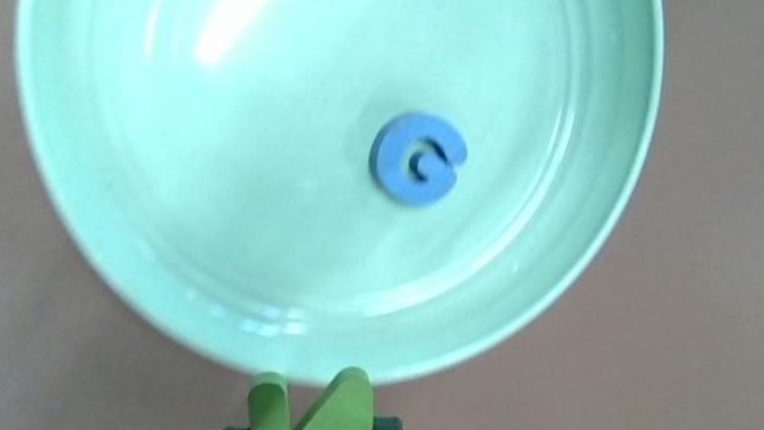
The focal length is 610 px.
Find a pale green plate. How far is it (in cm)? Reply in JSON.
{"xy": [154, 242], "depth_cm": 20.2}
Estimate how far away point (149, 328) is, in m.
0.213
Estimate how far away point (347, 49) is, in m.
0.203
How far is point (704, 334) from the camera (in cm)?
26.6
